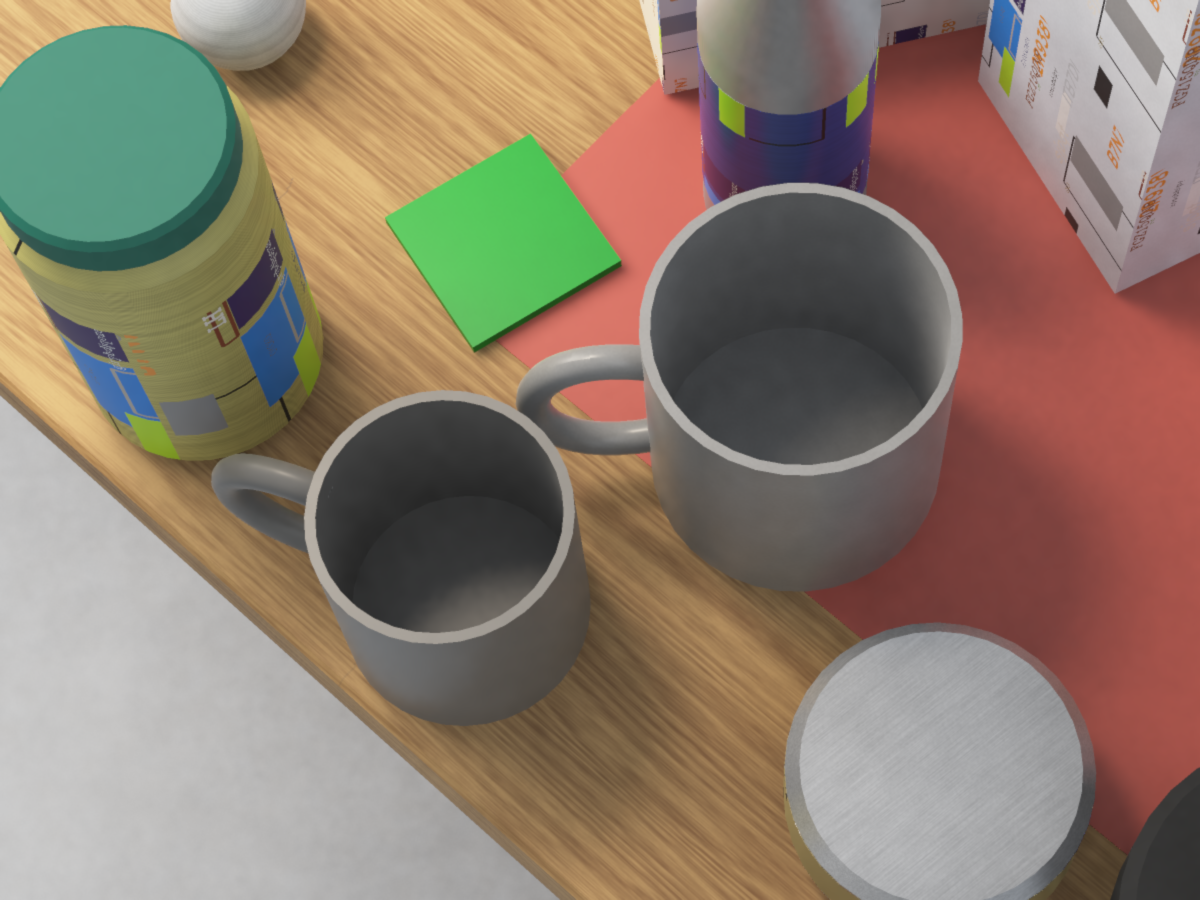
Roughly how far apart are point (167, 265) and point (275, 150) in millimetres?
162

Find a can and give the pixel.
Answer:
(938,770)

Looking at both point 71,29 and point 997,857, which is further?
point 71,29

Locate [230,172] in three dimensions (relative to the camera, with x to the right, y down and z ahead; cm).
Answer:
(-9.6, -7.2, 69.6)

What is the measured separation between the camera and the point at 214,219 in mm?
699

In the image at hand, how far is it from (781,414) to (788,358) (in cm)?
1.9

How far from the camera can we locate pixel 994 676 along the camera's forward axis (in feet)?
2.423

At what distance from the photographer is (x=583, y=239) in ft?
2.728

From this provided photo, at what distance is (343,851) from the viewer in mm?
1537

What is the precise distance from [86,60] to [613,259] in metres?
0.191

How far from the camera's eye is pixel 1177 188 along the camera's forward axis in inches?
30.20

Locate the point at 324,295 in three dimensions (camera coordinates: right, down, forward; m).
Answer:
(-0.086, -0.048, 0.834)

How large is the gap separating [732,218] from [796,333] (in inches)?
3.28

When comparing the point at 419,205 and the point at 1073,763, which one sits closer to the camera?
the point at 1073,763

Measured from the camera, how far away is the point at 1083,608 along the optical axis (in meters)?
0.781

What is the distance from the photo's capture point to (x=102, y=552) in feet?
5.301

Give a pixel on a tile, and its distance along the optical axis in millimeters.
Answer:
[503,242], 833 millimeters

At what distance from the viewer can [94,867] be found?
154.1 cm

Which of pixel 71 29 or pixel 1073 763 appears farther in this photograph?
pixel 71 29
